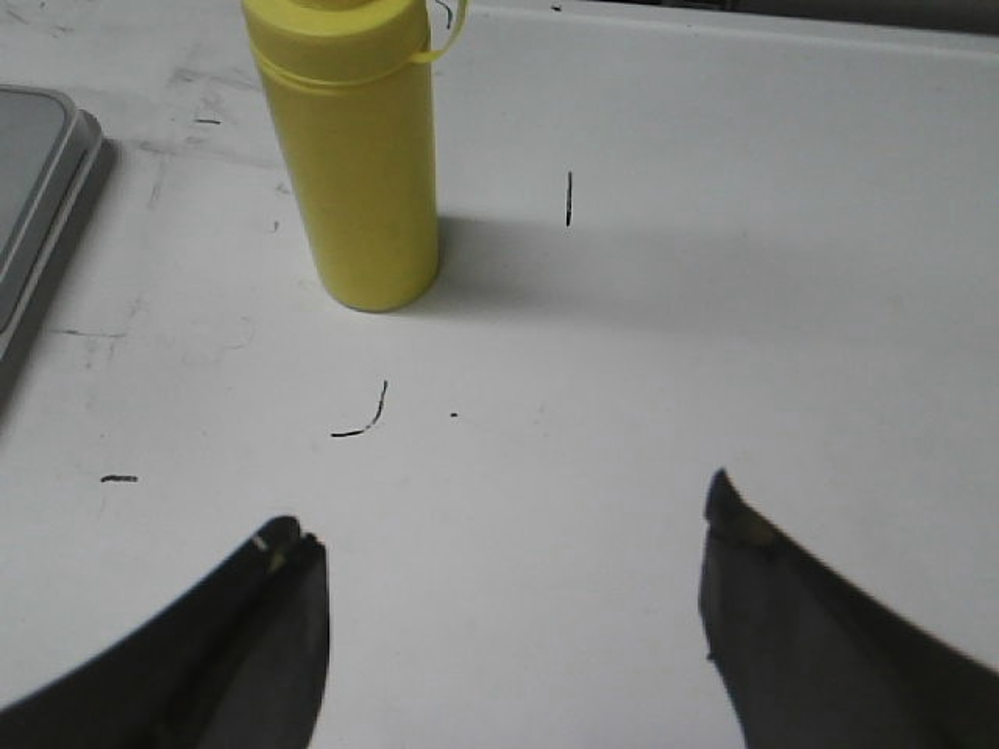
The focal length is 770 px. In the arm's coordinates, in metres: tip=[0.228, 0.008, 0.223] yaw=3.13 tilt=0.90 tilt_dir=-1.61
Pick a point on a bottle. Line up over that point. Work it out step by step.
Bottle: pixel (341, 63)
Going straight down, the gripper lands at: (494, 721)
Error right in the image ≈ -0.051 m
Error up in the image ≈ 0.176 m
Image right, in the arm's axes = (cos(yaw), sin(yaw)) = (cos(3.13), sin(3.13)) = (-1.000, 0.012)
Image up, in the arm's axes = (-sin(yaw), cos(yaw)) = (-0.012, -1.000)
Move = error right × image right + error up × image up = -0.051 × (-1.000, 0.012) + 0.176 × (-0.012, -1.000) = (0.049, -0.177) m
New position = tip + move = (0.228, 0.008) + (0.049, -0.177) = (0.277, -0.169) m
Distance to move = √(0.049² + (-0.177)²) = 0.184 m
Lined up before moving (within 0.02 m)? 0.184 ≥ 0.02, so no
